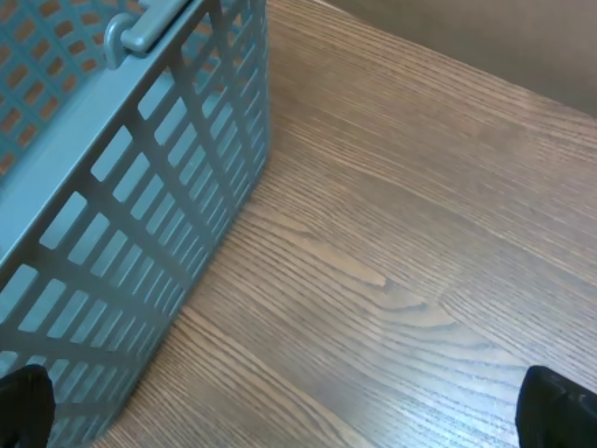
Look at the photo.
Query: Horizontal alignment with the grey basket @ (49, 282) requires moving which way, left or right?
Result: Left, judging by the image.
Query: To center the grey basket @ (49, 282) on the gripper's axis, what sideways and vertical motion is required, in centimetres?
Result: It's 10.2 centimetres left and 3.5 centimetres down.
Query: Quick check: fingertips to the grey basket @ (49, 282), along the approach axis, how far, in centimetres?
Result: That'd be 9.9 centimetres.
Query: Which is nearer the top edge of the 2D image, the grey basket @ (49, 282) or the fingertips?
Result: The grey basket @ (49, 282) is nearer the top of the 2D image than the fingertips.
